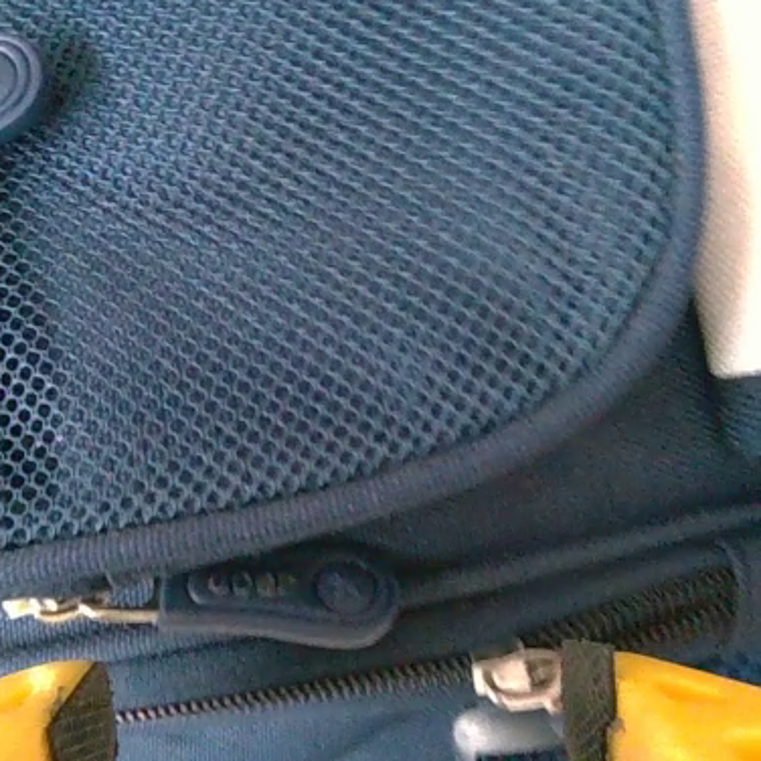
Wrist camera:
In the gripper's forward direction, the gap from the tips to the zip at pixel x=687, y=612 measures 1.3cm.
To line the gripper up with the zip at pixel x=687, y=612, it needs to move 4.6cm to the right.
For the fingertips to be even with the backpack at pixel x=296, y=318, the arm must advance 2.2cm.
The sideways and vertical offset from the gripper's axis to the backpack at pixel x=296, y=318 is 0.5cm to the left and 3.9cm up.
